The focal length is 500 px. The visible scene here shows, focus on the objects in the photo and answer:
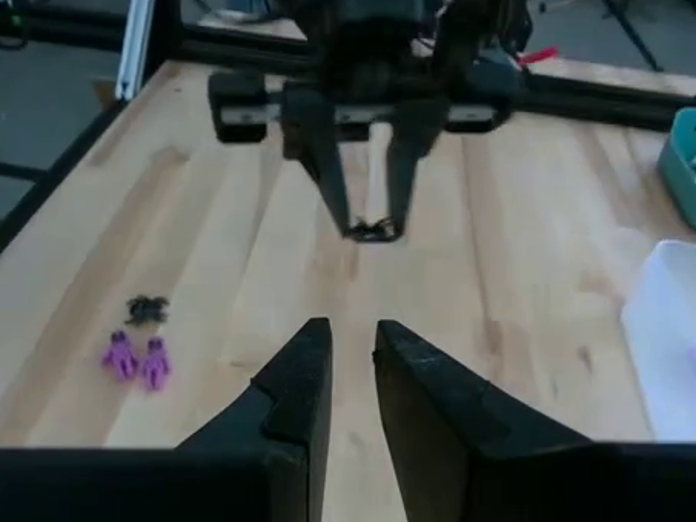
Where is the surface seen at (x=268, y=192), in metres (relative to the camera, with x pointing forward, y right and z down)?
(0.457, -0.074, -0.063)

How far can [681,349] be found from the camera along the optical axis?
33.0 cm

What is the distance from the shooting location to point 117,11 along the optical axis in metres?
0.622

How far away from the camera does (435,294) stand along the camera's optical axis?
39.7 cm

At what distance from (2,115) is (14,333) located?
215.4 centimetres

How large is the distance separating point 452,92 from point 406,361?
0.255 meters

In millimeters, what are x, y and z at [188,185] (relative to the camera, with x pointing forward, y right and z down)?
(451, -147, -70)

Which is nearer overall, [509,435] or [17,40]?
[509,435]

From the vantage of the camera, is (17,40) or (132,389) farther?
(17,40)

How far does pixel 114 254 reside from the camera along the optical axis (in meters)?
0.380

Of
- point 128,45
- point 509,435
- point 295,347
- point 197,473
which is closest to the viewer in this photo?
point 197,473

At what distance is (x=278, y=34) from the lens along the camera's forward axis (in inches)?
26.59

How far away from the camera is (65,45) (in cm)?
61.7

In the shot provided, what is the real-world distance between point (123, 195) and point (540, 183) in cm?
40.5

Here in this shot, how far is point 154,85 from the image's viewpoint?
57.1 cm

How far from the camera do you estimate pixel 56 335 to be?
0.322 meters

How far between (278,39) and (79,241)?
399mm

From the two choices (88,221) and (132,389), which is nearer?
(132,389)

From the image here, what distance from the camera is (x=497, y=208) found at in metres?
0.486

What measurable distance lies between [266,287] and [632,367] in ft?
0.891

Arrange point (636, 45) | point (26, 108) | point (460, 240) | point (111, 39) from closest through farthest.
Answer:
1. point (460, 240)
2. point (111, 39)
3. point (26, 108)
4. point (636, 45)

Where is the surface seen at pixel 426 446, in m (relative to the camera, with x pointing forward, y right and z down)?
(0.077, 0.012, 0.028)

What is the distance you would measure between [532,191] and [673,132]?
177 millimetres
